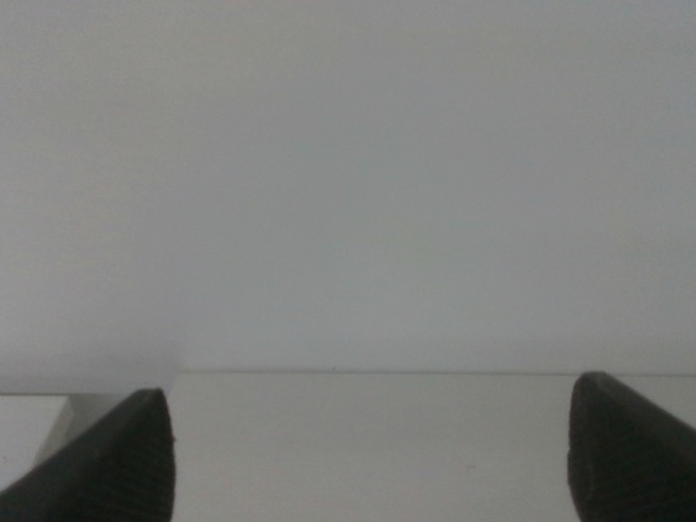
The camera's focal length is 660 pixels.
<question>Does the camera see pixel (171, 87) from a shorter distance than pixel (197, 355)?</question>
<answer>yes</answer>
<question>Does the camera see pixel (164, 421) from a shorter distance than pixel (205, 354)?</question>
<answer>yes</answer>
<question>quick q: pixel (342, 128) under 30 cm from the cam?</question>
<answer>no</answer>
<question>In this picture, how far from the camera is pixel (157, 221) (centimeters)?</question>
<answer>61.6 cm</answer>
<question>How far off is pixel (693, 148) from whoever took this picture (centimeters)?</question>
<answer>57.3 cm</answer>
